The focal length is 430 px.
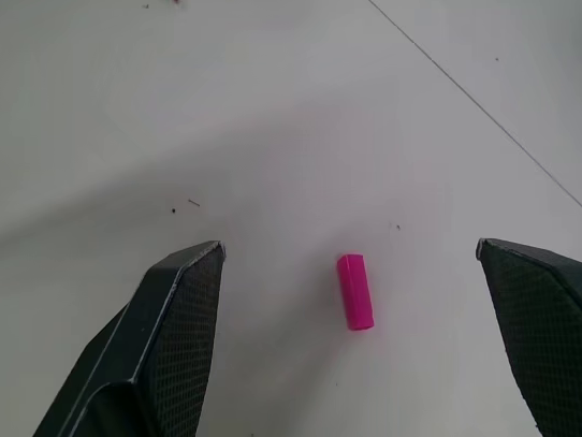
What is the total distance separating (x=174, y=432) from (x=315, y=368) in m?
0.107

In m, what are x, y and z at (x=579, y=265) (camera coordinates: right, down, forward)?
(0.050, 0.008, 0.073)

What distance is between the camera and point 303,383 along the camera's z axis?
6.26 inches

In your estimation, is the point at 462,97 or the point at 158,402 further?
the point at 462,97

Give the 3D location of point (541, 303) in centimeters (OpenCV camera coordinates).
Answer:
(4.4, 1.5, 7.4)

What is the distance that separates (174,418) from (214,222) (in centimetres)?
12.6

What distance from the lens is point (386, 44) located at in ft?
0.959

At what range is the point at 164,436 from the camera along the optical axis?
0.203 feet

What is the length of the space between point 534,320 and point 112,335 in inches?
2.87

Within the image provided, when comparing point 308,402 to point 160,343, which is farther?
point 308,402

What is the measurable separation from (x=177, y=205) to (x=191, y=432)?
0.125 metres

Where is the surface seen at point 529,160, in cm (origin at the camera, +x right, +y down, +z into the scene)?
(16.2, -3.9, 28.7)

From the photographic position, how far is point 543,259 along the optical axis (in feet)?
0.253

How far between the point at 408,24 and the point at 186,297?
0.295 meters

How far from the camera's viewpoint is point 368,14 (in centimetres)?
30.2

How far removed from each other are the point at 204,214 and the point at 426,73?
0.195m

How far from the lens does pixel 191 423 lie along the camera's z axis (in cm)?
7.4

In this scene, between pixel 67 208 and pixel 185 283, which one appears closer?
pixel 185 283

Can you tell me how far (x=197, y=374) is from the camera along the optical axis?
0.255 feet

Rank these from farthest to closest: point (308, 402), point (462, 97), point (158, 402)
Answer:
point (462, 97), point (308, 402), point (158, 402)

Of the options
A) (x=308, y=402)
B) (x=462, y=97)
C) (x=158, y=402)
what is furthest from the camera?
(x=462, y=97)

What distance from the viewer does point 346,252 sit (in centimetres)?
20.3

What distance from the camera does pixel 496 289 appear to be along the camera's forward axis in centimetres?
9.4
